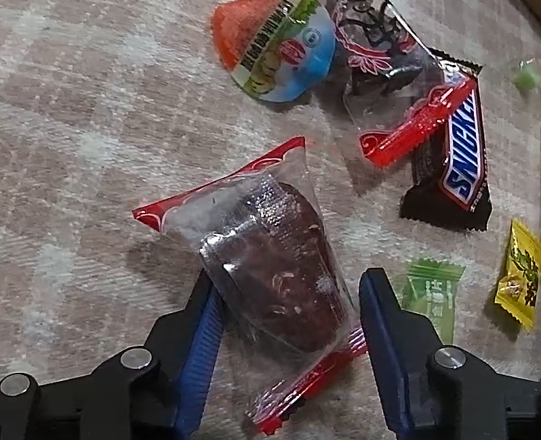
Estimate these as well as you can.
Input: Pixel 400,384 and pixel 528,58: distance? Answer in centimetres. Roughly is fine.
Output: Around 22 centimetres.
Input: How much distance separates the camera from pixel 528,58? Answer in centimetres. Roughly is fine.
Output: Somewhere near 20 centimetres.
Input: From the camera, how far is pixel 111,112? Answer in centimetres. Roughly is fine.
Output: About 13 centimetres from the camera.
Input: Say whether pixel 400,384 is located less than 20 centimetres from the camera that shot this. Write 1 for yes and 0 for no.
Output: 1
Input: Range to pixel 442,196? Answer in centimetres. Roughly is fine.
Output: I'd say 15 centimetres.
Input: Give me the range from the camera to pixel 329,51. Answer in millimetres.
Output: The depth is 137 millimetres.
